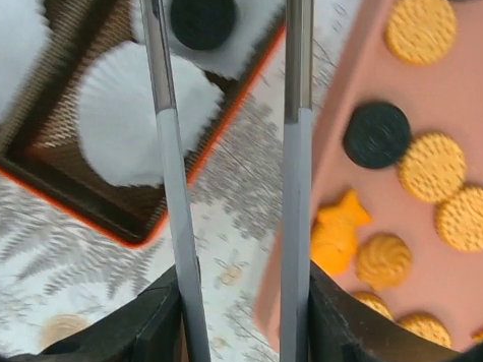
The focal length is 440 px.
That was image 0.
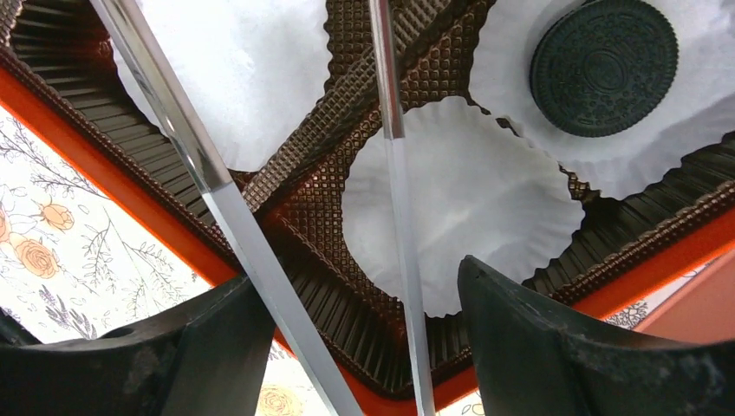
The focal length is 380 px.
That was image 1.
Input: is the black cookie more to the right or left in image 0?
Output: Right.
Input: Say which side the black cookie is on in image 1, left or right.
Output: Right.
